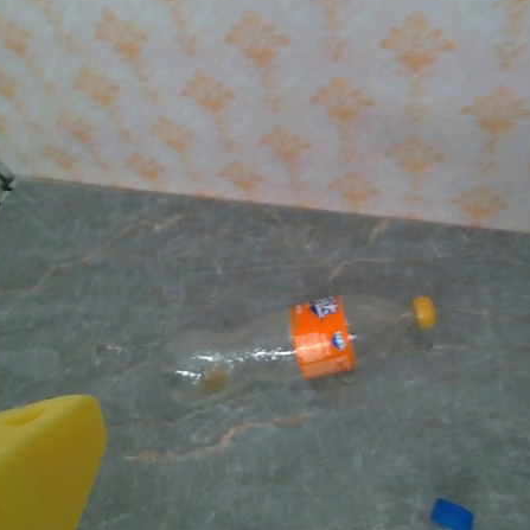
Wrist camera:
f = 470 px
Suppose a pointer is wrongly resting on the bottle at (313, 339) instead of the yellow cap at (425, 307). To fix it, should it slide left or right in the picture?
Answer:
Right.
If the bottle at (313, 339) were exchanged with the yellow cap at (425, 307), would the bottle at (313, 339) have to travel rightward in the camera's view?
Answer:
Yes.
